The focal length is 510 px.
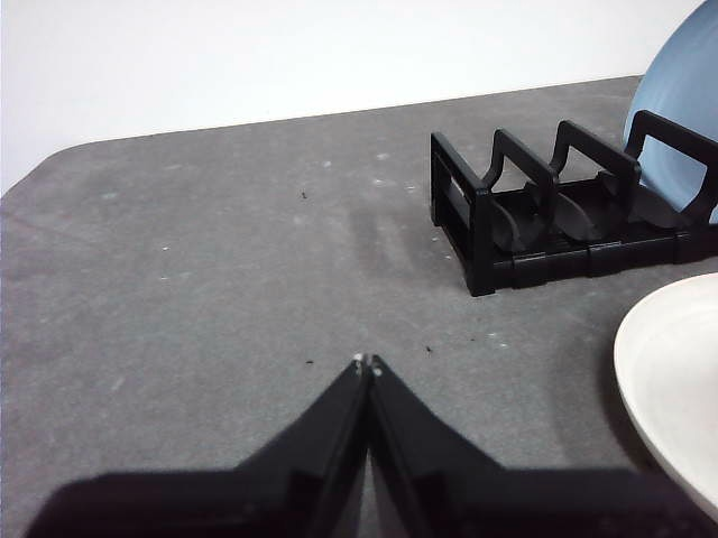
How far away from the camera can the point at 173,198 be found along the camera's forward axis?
52.6 cm

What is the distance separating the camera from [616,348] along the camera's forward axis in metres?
0.264

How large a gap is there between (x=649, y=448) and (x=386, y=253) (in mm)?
228

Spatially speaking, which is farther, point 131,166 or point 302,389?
point 131,166

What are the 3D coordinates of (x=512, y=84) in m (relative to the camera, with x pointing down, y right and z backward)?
(-0.276, 0.215, -0.762)

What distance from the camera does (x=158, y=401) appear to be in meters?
0.286

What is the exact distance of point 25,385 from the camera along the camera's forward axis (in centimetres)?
30.7

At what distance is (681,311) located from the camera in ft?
0.960

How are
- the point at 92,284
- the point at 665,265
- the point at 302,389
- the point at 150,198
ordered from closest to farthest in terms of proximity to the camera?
the point at 302,389 → the point at 665,265 → the point at 92,284 → the point at 150,198

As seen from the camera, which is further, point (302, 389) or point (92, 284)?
point (92, 284)

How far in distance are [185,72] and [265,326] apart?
0.508 metres

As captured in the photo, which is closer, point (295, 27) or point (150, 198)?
point (150, 198)

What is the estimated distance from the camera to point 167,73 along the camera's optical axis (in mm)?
695

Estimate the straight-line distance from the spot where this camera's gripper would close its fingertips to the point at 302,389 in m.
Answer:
0.162

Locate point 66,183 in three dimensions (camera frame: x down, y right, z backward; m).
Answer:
(-0.100, -0.345, -0.589)

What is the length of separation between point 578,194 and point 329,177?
24.6cm

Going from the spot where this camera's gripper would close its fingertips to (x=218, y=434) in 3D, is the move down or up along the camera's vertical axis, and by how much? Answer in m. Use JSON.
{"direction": "down", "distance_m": 0.058}

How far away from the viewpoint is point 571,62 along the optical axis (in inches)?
29.70

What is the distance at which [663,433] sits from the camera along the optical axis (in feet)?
0.777

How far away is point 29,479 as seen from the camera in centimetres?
25.0

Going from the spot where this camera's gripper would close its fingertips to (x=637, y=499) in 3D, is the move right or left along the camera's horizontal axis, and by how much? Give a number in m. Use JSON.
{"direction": "right", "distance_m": 0.028}

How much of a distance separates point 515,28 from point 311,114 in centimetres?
31.2

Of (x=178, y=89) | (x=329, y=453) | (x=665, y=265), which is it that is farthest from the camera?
(x=178, y=89)

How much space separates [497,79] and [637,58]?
21.3 cm

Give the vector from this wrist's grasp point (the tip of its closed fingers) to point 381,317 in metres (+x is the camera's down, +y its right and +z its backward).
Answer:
(0.005, 0.010, -0.201)

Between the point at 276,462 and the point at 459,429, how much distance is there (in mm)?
190

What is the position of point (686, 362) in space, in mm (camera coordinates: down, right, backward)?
(50, 169, -272)
